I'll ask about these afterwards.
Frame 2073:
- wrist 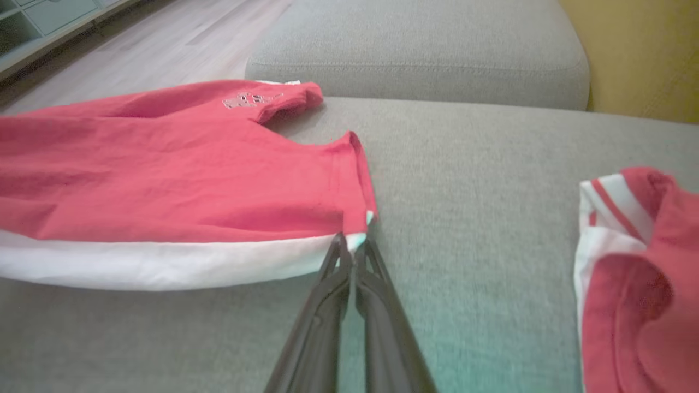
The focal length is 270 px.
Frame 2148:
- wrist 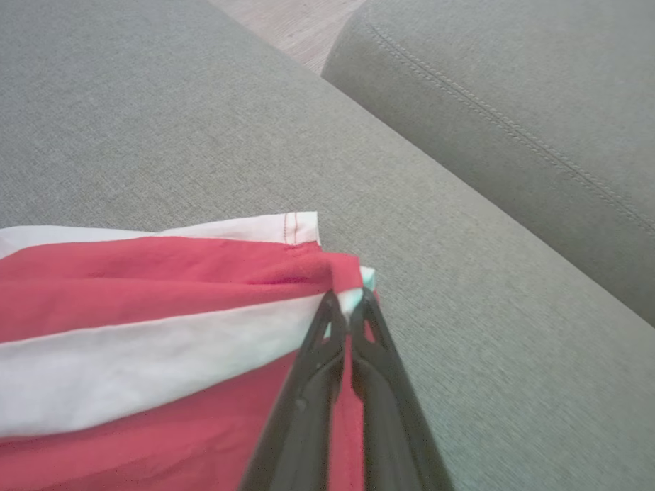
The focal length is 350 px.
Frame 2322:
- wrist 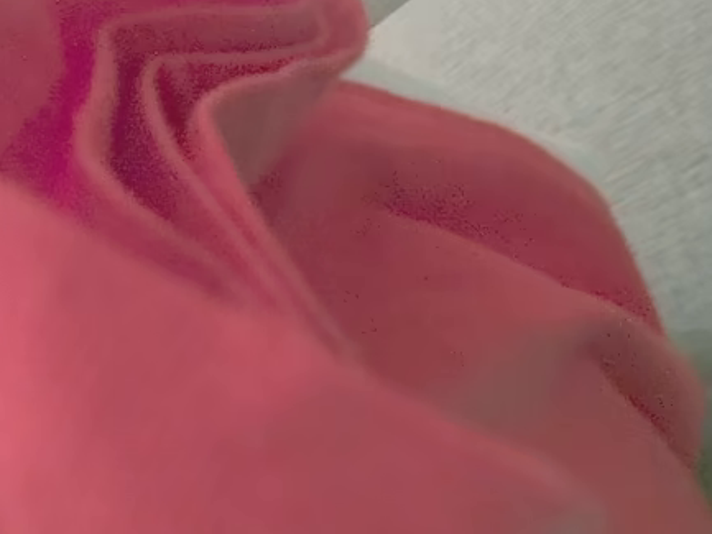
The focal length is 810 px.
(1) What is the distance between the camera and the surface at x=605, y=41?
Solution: That's 23.7 cm.
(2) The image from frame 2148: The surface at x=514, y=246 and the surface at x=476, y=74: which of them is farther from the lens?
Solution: The surface at x=476, y=74.
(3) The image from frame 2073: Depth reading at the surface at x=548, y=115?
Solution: Roughly 23.0 cm.
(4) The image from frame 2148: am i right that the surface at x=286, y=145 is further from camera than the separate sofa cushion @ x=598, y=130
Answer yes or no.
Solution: No.
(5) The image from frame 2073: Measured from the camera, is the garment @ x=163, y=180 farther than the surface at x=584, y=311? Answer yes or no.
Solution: Yes.
